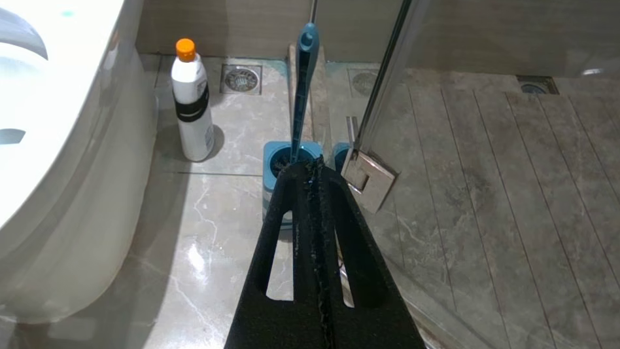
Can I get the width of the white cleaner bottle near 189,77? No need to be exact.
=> 6 centimeters
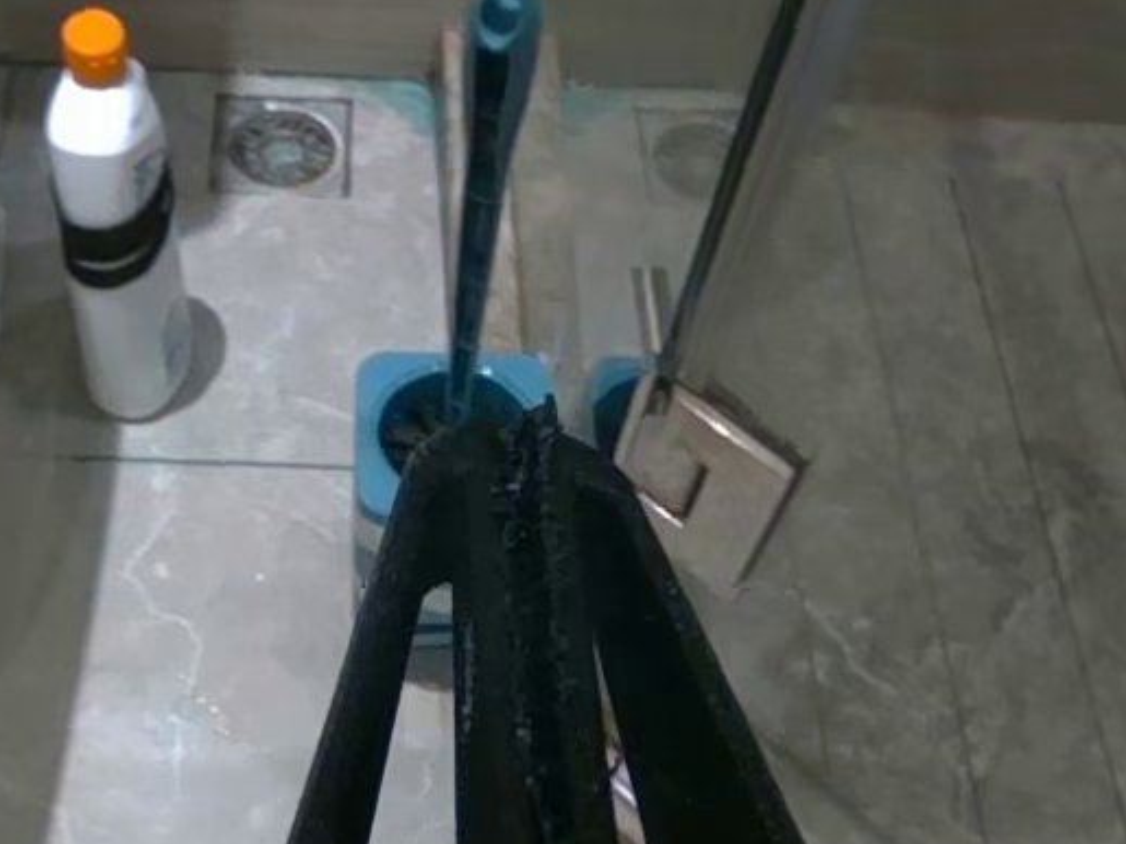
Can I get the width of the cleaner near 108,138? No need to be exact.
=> 6 centimeters
